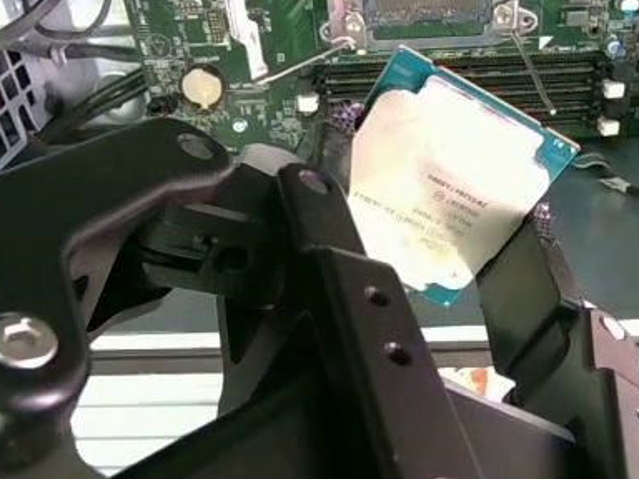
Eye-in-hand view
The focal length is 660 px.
| the point at (x=388, y=325) depth | 83 millimetres |
| closer: the point at (x=308, y=285) or the point at (x=451, y=100) | the point at (x=308, y=285) |
| the point at (x=132, y=286) depth (from camera) | 105 millimetres |
| distant one of the point at (x=29, y=318), the point at (x=300, y=217) | the point at (x=300, y=217) |
| viewer distance to the point at (x=330, y=215) | 107 millimetres |
